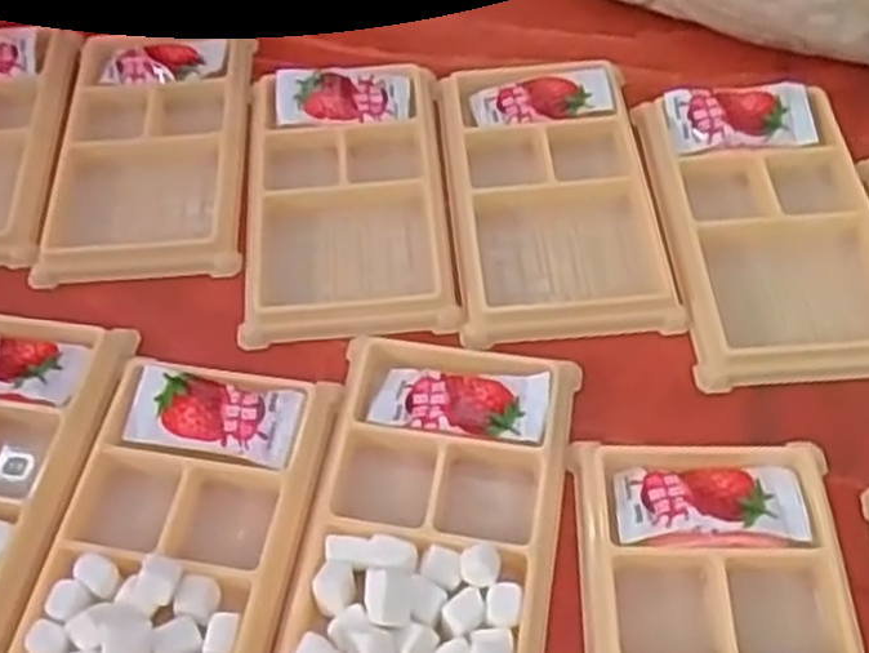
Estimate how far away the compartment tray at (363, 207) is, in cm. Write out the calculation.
Edge pixels: (363, 69), (363, 334)
Real span ≈ 10.5 cm
Apparent span = 334 - 69 = 265 px
Focal length ≈ 1000 px
Distance from the camera = focal length × real span / apparent span = 1000 × 10.5 / 265 = 39.6 cm
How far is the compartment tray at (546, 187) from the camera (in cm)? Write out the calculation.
Edge pixels: (548, 65), (575, 338)
Real span ≈ 10.7 cm
Apparent span = √((575 - 548)² + (338 - 65)²) = 274 px
Distance from the camera = focal length × real span / apparent span = 1000 × 10.7 / 274 = 39.1 cm
